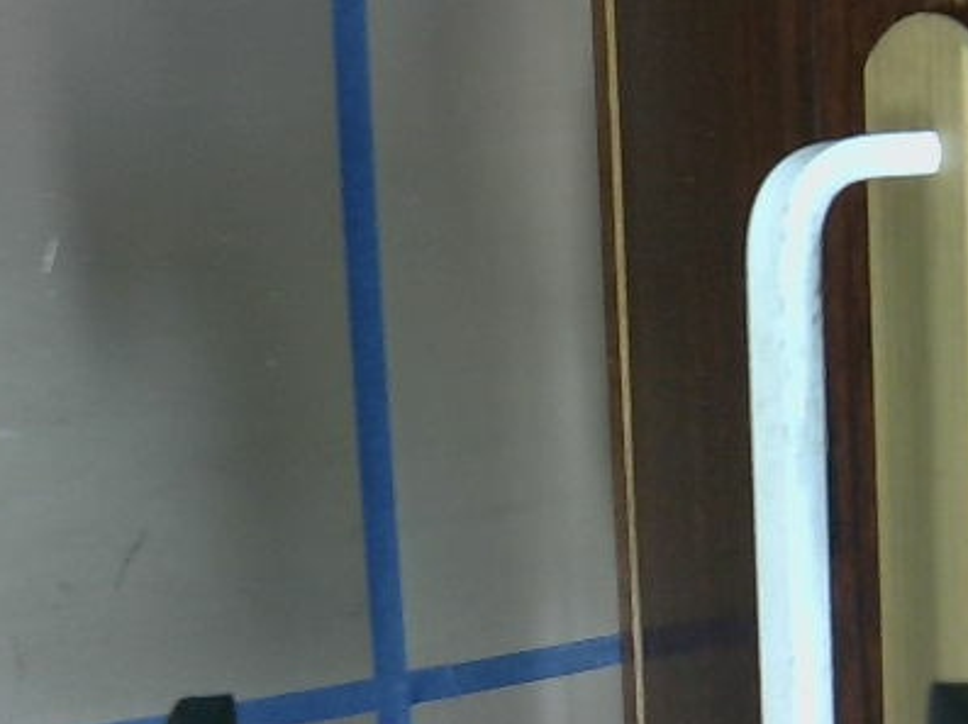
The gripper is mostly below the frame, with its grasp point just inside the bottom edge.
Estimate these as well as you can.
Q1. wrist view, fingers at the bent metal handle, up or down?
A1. Up.

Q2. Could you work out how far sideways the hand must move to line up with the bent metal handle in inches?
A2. 1.5 in right.

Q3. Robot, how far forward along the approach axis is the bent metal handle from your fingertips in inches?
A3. 1.5 in.

